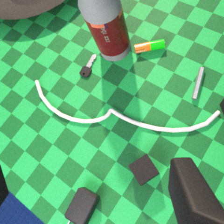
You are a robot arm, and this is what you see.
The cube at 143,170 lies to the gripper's right.
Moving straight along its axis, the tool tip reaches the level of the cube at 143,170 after 0.145 m.
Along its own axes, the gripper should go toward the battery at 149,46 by 0.059 m to the right and 0.022 m up.
